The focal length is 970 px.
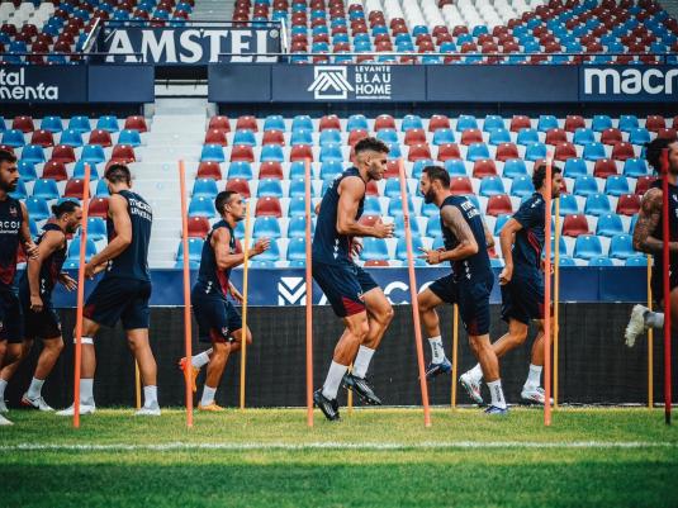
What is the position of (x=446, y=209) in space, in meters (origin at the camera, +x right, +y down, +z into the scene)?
(0.97, -0.40, 8.75)

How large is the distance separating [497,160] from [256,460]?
49.3ft

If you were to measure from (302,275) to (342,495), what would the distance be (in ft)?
32.1

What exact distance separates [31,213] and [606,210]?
10882 millimetres

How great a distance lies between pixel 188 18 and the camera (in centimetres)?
2560

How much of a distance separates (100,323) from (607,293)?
28.2 feet

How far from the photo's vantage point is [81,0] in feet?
90.2

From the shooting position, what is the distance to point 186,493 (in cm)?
498

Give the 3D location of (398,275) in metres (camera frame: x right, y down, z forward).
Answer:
(0.90, 0.33, 14.64)

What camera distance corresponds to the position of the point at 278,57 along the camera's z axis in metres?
21.7

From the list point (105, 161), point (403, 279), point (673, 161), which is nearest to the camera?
point (673, 161)

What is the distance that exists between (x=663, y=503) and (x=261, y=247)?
215 inches

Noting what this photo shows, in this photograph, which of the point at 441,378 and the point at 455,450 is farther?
the point at 441,378

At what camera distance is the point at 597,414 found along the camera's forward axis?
900 cm

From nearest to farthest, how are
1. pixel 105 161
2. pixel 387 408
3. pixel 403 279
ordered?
pixel 387 408 → pixel 403 279 → pixel 105 161

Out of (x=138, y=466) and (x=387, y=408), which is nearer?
(x=138, y=466)

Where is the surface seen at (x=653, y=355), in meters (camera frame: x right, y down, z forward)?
(3.68, 1.19, 11.37)

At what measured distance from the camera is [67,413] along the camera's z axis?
9.41 m

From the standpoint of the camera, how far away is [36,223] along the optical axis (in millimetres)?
18060

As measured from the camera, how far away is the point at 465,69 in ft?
68.4

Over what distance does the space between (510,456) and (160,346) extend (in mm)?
6256

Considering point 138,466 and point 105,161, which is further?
point 105,161

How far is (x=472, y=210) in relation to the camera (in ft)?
29.3
